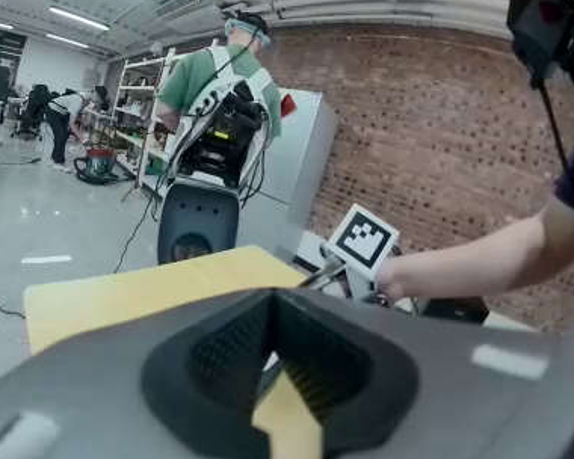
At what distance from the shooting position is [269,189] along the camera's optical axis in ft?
5.576

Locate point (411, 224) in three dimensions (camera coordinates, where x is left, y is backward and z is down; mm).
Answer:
(-1011, -1773, -12)

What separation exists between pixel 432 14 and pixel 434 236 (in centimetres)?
180.8

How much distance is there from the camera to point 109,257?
1.437 m

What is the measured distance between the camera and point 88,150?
221.0cm

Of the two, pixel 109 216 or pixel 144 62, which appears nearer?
pixel 109 216

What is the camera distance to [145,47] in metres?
3.519

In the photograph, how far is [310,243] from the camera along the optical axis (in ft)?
7.324

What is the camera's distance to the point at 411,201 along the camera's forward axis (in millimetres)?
1744

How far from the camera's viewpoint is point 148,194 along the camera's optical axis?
2645 mm

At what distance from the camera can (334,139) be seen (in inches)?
77.47

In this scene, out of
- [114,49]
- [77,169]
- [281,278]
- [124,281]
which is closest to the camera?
[124,281]

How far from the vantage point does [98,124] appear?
3727 mm

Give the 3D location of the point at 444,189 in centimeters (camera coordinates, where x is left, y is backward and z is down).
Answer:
(-123.7, -159.5, -25.8)

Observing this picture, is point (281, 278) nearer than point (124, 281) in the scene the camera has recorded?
No

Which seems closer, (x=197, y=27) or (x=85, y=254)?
(x=85, y=254)

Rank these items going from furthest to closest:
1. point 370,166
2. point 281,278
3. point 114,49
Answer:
1. point 114,49
2. point 370,166
3. point 281,278

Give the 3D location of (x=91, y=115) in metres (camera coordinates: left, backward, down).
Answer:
(5.180, -4.237, -2.747)

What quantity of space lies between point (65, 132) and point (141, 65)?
5.392 ft

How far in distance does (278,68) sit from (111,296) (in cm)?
260.4

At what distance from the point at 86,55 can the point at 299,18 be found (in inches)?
213.15

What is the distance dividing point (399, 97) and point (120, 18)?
526.3 centimetres

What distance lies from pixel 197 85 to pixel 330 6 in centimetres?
175.1
